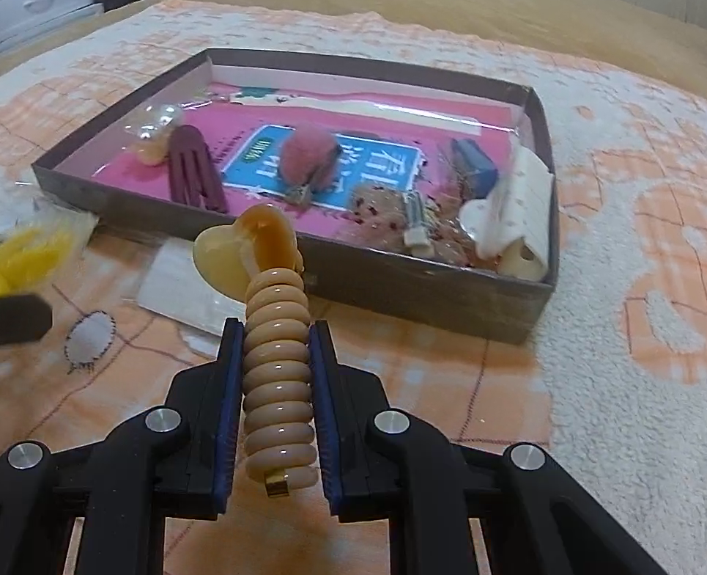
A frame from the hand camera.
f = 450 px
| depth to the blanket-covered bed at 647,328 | 19.6 centimetres. |
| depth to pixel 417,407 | 17.5 centimetres. |
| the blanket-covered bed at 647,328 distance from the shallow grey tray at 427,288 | 12.5 centimetres. |
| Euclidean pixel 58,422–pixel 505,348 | 19.4 centimetres. |
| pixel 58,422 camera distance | 14.9 centimetres. |
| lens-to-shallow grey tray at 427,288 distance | 18.9 centimetres. |
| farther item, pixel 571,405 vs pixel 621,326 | Pixel 621,326. |
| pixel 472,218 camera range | 22.1 centimetres. |
